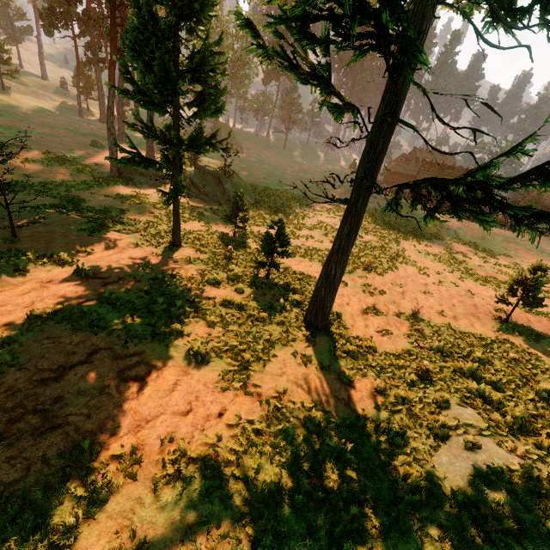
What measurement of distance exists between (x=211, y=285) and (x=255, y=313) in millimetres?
2684

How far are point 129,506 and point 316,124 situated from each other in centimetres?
8277

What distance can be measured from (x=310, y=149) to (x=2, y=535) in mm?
82885

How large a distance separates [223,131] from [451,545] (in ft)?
220

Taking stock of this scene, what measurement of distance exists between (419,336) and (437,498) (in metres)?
7.81

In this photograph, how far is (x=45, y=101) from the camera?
49.9 m

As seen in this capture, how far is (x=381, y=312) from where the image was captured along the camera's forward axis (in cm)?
1446

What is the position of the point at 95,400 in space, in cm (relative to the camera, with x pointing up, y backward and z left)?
(-293, -639, 416)

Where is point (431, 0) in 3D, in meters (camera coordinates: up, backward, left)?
(6.52, -6.53, -3.72)

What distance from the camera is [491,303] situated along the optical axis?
1725 cm

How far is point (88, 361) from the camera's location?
7.30m

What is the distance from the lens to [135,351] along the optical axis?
796 centimetres

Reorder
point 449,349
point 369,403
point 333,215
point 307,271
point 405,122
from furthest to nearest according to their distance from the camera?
point 333,215
point 307,271
point 449,349
point 369,403
point 405,122

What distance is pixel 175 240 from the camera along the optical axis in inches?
626

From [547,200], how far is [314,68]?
6781cm

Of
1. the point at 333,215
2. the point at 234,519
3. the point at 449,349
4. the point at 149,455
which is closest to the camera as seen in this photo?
the point at 234,519

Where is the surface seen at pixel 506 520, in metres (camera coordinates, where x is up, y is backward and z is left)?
(-4.59, -5.14, -4.33)

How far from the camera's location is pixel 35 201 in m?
18.0

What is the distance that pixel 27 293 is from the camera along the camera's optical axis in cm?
945

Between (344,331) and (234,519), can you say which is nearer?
(234,519)

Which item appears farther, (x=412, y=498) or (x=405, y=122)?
(x=405, y=122)

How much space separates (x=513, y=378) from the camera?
10.3m
